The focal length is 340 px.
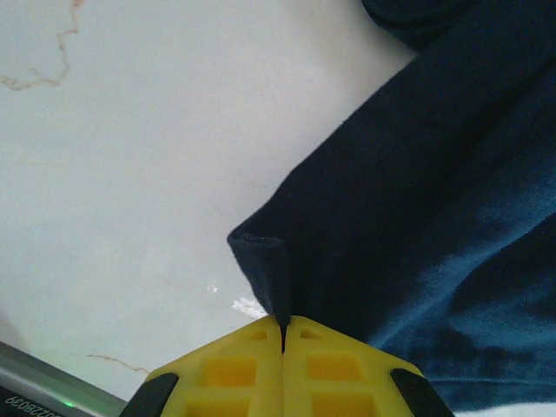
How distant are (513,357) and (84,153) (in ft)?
0.75

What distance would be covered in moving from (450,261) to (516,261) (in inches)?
1.27

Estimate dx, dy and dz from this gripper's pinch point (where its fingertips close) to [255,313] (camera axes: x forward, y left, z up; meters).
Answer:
(0.077, 0.013, -0.018)

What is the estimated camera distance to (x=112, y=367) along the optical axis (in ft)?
0.60

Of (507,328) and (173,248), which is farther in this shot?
(173,248)

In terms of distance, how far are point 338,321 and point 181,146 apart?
0.11 m

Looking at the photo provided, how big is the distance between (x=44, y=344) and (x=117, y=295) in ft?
0.18

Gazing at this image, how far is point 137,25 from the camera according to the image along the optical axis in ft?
0.56

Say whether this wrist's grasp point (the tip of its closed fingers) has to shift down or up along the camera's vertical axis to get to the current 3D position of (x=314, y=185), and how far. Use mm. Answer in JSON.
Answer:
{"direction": "up", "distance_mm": 45}

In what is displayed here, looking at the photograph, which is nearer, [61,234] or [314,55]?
[314,55]

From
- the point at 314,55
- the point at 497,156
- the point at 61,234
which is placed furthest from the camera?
the point at 61,234

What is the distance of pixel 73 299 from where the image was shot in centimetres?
18.5

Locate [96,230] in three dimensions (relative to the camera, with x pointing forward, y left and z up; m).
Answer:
(0.180, 0.097, -0.012)

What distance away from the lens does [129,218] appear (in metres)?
0.18

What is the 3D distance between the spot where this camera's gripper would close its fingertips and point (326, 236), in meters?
0.06

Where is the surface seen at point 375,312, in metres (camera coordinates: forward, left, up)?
(0.138, -0.039, -0.042)

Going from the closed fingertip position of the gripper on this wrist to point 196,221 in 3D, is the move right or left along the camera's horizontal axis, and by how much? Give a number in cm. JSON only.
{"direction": "left", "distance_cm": 4.3}

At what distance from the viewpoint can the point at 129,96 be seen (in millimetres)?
173

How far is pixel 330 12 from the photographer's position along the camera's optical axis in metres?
0.16

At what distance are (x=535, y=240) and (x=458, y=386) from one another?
2.88 inches

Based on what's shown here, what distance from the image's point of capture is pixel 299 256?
0.490 feet

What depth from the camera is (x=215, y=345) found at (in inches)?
2.92

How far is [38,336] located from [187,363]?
174 millimetres

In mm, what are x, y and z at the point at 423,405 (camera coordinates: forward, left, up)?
(53, -23, -31)

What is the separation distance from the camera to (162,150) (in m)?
0.17

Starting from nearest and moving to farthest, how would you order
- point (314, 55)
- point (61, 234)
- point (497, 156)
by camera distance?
point (497, 156) < point (314, 55) < point (61, 234)
